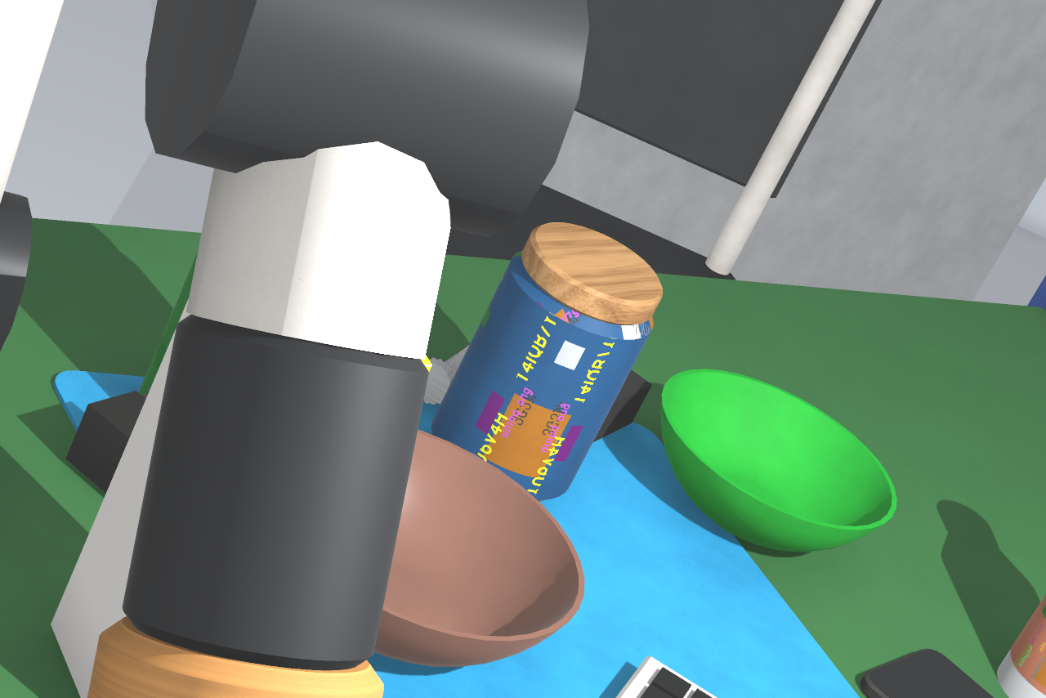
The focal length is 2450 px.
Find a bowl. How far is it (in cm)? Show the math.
Position in the image: (771, 463)
Opposite edges: (660, 413), (883, 524)
Apparent size = sqrt((883 - 660)**2 + (524 - 413)**2) = 249 px
Actual size ~ 13.7 cm
Distance = focal length * actual size / apparent size = 2450 * 13.7 / 249 = 134.8 cm
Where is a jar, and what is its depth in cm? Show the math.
Position in the image: (551, 355)
Opposite edges: (481, 320), (618, 392)
Apparent size = sqrt((618 - 481)**2 + (392 - 320)**2) = 155 px
Actual size ~ 7.9 cm
Distance = focal length * actual size / apparent size = 2450 * 7.9 / 155 = 124.9 cm
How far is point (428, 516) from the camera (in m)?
1.176
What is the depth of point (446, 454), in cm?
118.0
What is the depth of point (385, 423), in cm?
56.5
